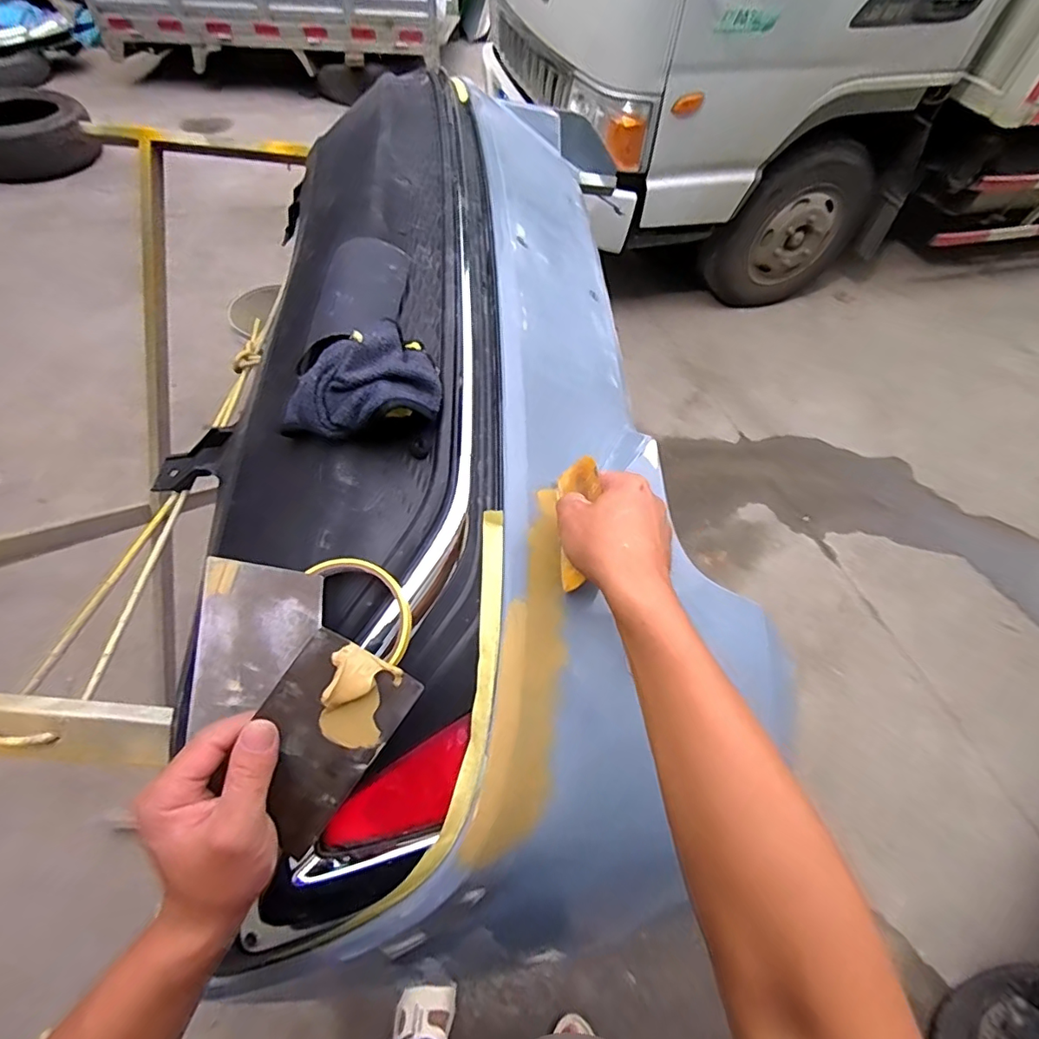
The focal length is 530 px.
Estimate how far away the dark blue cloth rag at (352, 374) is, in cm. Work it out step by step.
Endpoints: (281, 421), (442, 388)
Physical size ≈ 12.7 cm
Size in the image = sqrt((442 - 281)^2 + (421 - 388)^2) = 164 px
Distance from the camera = focal length * physical size / size in the image = 530 * 12.7 / 164 = 41.0 cm
